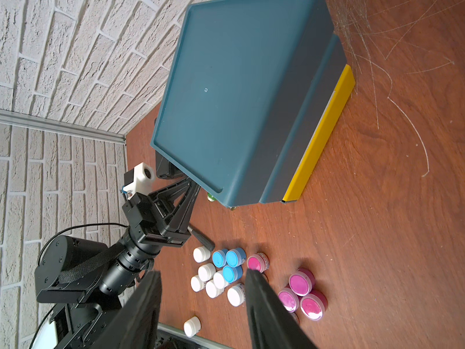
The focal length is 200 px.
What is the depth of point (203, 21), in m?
0.249
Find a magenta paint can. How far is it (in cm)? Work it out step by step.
Position in the image: (257, 262)
Endpoints: (248, 258), (269, 265)
Span in pixels = sqrt((269 - 248)^2 + (265 - 258)^2) = 22 px
Real span ≈ 4.3 cm
Depth = focal length * real span / span in pixels = 200 * 4.3 / 22 = 39.1 cm
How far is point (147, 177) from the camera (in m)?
0.359
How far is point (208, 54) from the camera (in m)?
0.238
